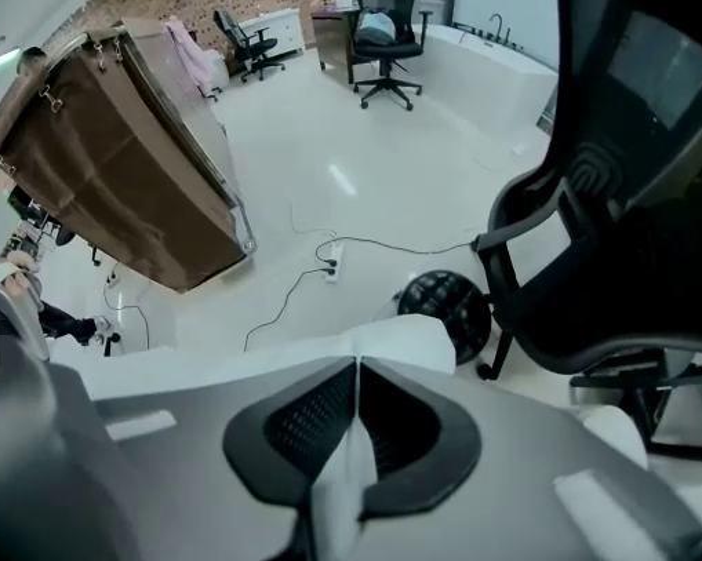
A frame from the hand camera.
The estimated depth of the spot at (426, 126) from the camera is 1290 mm.
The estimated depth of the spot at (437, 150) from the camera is 1192 mm.
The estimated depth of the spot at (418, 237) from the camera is 1010 mm.
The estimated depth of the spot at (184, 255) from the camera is 661 mm.
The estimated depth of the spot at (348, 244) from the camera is 1038 mm.
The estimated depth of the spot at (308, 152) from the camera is 1293 mm.
